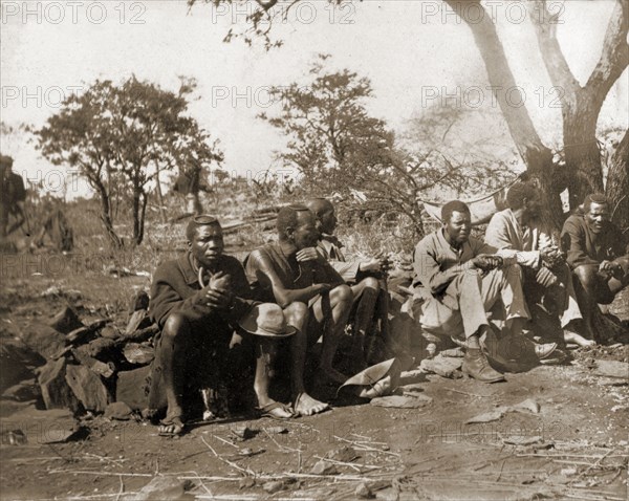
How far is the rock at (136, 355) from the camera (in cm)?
508.6
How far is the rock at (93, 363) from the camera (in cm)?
458.2
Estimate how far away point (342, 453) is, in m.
3.812
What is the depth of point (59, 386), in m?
4.367
